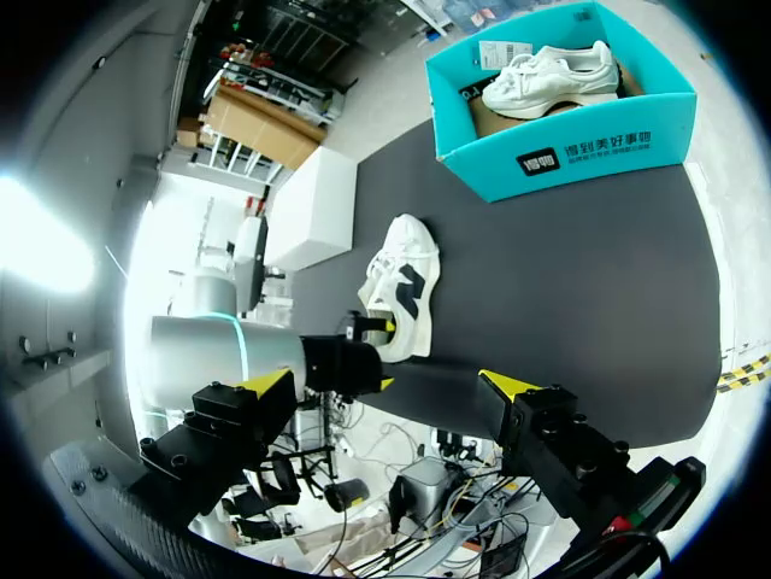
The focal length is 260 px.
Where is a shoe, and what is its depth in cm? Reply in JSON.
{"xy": [525, 91], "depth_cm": 29.3}
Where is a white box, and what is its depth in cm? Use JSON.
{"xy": [311, 216], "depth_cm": 62.1}
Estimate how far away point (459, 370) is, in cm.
41.6
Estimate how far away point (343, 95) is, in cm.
290.5
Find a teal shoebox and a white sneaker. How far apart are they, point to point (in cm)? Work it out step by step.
Teal shoebox: pixel (536, 145), depth ~ 24.6 cm
White sneaker: pixel (402, 272), depth ~ 45.5 cm
Gap in the image plane ~ 22.1 cm
Depth gap = 45.5 - 24.6 = 20.9 cm
Straight-line distance = sqrt(gap in the image plane**2 + depth gap**2) = sqrt(22.1**2 + 20.9**2) = 30.4 cm
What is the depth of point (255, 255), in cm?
164.8
